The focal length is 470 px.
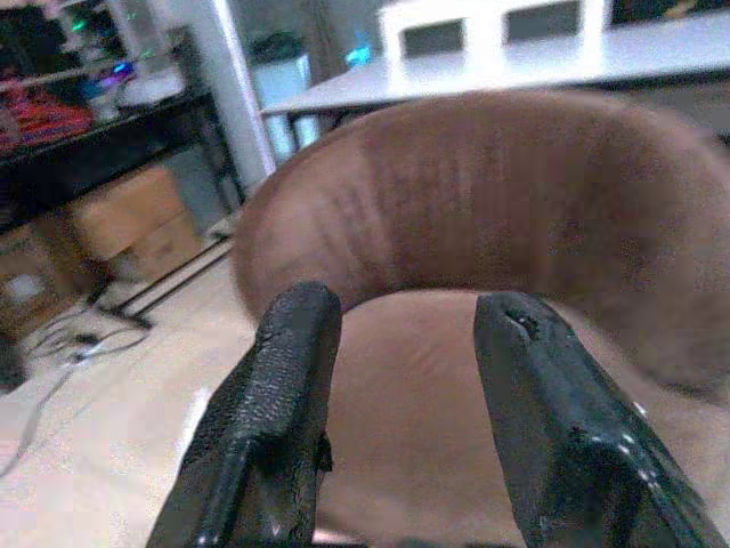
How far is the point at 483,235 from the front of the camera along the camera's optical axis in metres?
0.878

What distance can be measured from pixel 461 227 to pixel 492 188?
0.091 metres

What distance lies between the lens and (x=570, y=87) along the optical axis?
93.7 centimetres

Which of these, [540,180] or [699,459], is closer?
[699,459]

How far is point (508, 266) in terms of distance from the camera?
34.53 inches

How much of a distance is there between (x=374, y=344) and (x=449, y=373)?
156 millimetres

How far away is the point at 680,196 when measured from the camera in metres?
0.615

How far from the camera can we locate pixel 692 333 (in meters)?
0.585

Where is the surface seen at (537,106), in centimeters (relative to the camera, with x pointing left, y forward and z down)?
(-30.5, 83.2, -29.9)

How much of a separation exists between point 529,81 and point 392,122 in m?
0.310

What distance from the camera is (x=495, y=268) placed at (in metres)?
0.888

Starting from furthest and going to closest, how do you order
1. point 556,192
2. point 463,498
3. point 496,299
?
1. point 556,192
2. point 463,498
3. point 496,299

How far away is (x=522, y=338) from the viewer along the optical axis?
81mm

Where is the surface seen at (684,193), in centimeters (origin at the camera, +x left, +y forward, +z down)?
(-42.2, 61.4, -10.6)

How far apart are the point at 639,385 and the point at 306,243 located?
0.595 metres

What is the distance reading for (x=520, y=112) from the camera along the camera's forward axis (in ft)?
2.755

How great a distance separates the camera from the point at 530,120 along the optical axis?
82.9 centimetres

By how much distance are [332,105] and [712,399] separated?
3.129 ft

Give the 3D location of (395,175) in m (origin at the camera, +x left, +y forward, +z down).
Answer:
(-0.053, 0.914, -0.192)

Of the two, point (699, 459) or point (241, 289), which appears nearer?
point (699, 459)

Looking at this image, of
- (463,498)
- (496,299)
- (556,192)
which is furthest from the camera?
(556,192)

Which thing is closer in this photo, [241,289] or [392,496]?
[392,496]

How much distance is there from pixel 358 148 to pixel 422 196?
162 millimetres
